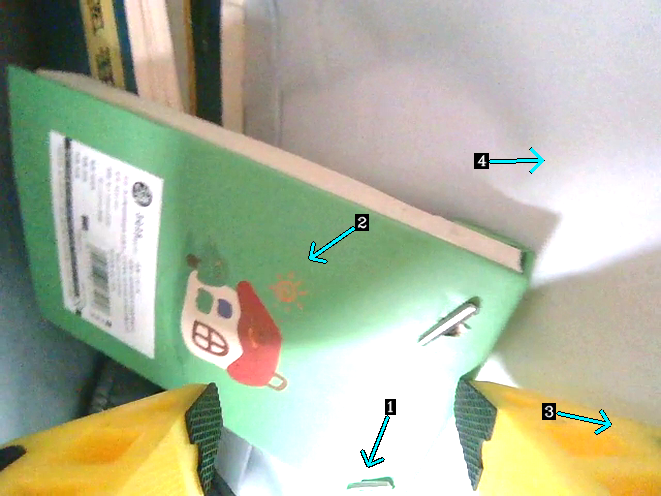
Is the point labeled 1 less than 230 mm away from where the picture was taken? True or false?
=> true
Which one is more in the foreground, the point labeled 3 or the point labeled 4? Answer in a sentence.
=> Comparing the point labeled 3 with the point labeled 4, the nearer to the camera is the point labeled 3.
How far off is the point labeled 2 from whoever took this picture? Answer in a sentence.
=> The z-distance from the camera to the point labeled 2 is 99 mm.
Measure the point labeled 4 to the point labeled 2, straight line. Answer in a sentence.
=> The Euclidean distance from the point labeled 4 to the point labeled 2 measures 58 mm.
